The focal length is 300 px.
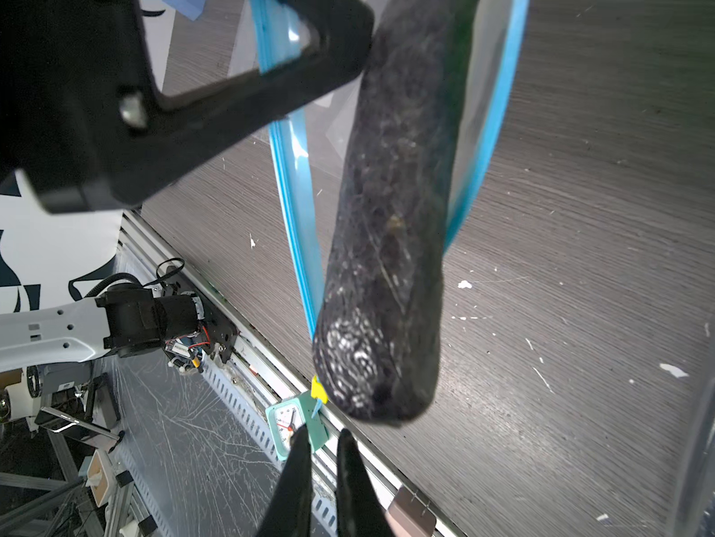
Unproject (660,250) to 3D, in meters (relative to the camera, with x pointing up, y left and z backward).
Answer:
(0.011, -0.197, -0.218)

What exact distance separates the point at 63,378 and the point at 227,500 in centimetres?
53.5

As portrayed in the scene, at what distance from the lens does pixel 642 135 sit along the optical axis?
22.0 cm

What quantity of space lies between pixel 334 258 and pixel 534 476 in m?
0.28

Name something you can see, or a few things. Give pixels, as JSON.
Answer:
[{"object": "dark eggplant", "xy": [384, 279]}]

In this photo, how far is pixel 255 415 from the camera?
1.401 feet

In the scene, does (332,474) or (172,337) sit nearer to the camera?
(332,474)

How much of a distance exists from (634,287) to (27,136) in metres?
0.31

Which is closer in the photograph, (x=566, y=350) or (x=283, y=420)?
(x=566, y=350)

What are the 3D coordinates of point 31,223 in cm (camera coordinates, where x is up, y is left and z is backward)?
(7.8, 59.7, -49.2)

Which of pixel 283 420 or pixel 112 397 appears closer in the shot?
pixel 283 420

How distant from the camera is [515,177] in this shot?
0.26 meters

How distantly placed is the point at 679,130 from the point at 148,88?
0.959 feet

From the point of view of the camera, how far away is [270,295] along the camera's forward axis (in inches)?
15.90

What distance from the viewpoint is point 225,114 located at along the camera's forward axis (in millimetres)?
75

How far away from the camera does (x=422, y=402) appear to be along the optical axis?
0.07 meters

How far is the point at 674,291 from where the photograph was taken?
0.710 ft

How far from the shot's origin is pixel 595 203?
9.18 inches
